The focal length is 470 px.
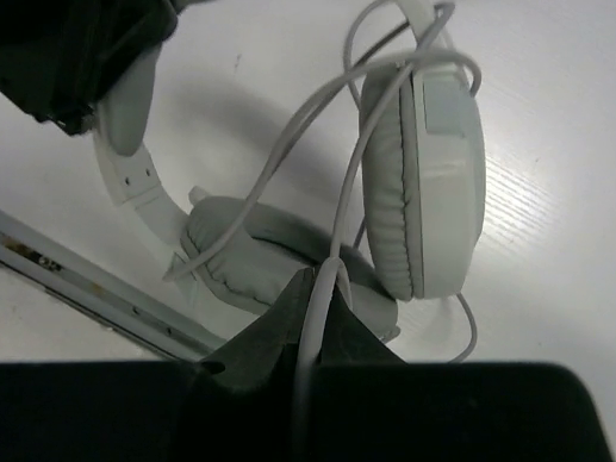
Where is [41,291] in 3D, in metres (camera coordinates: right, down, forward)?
(-0.193, 0.043, 0.349)

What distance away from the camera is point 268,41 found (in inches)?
14.26

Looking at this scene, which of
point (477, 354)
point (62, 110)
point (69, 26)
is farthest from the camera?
point (477, 354)

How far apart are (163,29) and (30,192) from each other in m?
0.20

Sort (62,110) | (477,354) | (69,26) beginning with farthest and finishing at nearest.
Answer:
(477,354), (62,110), (69,26)

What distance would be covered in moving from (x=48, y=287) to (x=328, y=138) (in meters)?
0.23

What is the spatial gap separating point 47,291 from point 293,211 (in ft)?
0.62

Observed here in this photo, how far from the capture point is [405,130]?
0.18 m

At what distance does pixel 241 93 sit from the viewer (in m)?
0.36

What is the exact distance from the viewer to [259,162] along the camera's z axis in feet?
1.18

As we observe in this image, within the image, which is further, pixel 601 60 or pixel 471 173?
pixel 601 60

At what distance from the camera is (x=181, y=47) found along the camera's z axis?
35.9 cm

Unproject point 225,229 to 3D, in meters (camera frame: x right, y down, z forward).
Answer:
(-0.042, -0.001, 0.242)

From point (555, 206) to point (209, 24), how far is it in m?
0.31

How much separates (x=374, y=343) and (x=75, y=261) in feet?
1.05

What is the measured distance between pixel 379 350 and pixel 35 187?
0.35 metres

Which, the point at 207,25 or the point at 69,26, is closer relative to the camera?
the point at 69,26

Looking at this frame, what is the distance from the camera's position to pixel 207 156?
1.172ft

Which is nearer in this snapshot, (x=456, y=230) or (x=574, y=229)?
(x=456, y=230)

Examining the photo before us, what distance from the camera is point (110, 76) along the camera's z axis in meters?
0.20

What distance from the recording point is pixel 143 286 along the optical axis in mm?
352

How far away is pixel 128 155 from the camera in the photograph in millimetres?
252

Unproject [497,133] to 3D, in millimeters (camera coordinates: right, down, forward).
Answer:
(151, -77, 366)
